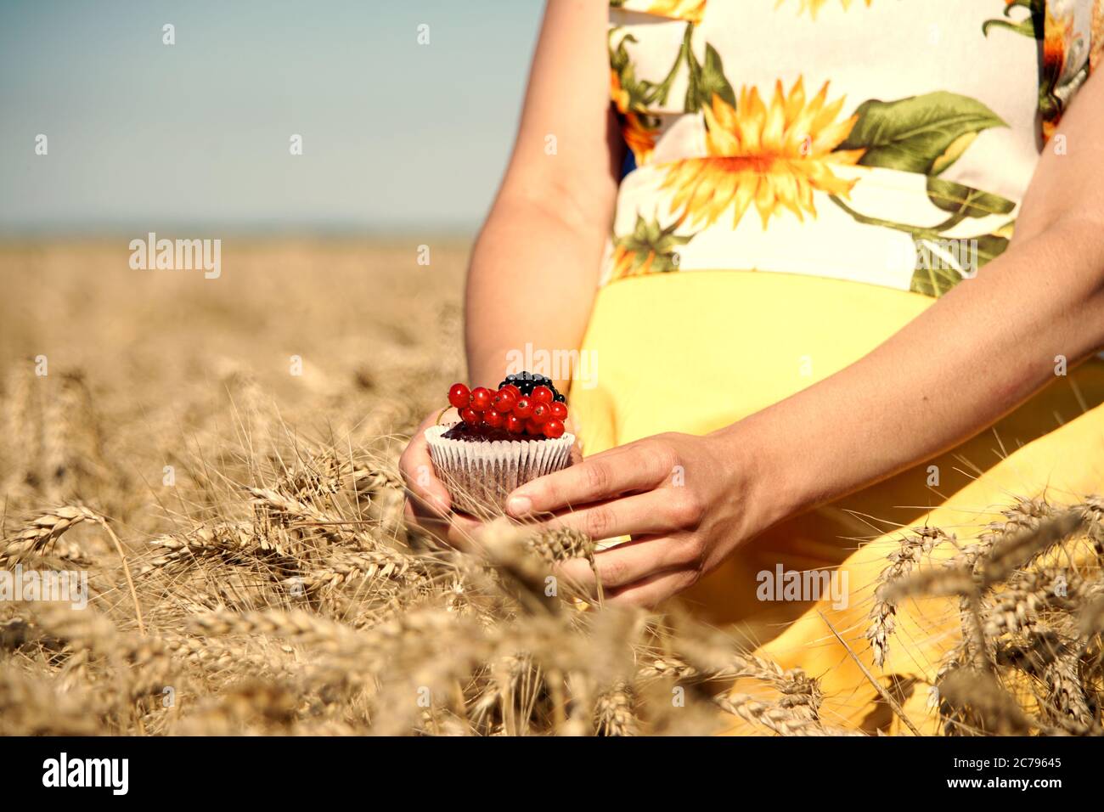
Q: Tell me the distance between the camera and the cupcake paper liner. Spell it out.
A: six hundred eighty-one millimetres
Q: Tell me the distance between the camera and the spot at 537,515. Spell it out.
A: six hundred thirty-eight millimetres
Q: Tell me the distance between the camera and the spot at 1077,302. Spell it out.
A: seven hundred sixteen millimetres
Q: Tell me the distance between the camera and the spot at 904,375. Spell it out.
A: six hundred ninety-five millimetres
